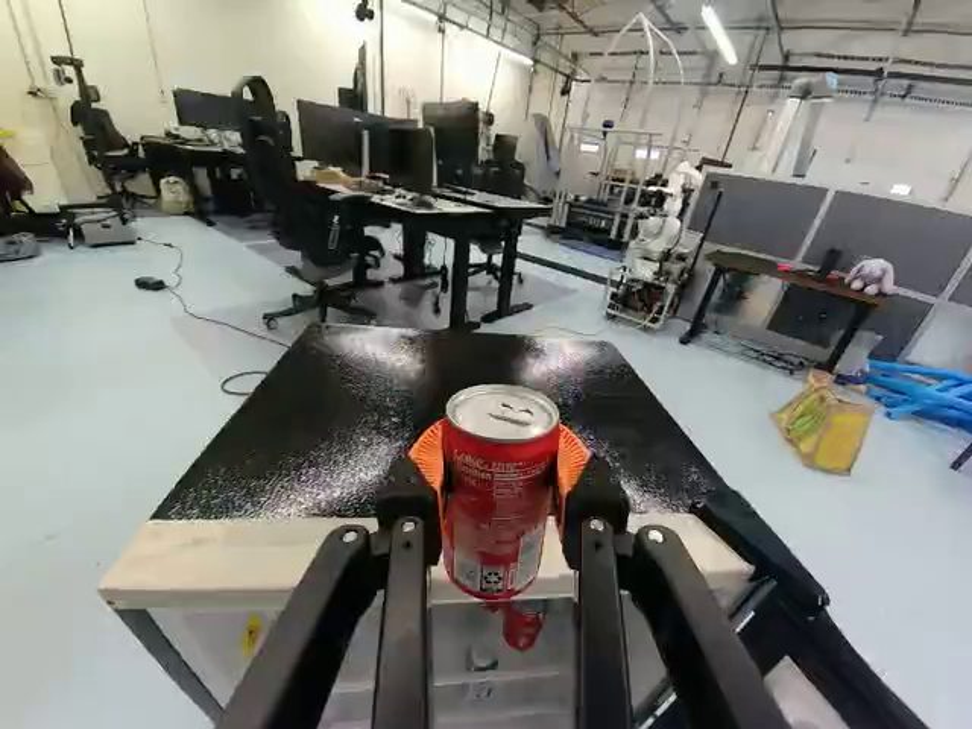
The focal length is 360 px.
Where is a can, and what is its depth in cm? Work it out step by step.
Pixel: (501, 524)
Opposite edges: (501, 385), (501, 599)
Size in the image = 599 - 385 = 214 px
Real size ≈ 11.5 cm
Distance from the camera = focal length × real size / size in the image = 360 × 11.5 / 214 = 19.3 cm
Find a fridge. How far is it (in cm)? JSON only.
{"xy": [290, 454], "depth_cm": 32.5}
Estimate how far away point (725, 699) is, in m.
0.079
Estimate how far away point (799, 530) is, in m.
1.344
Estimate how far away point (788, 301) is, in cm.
273.7
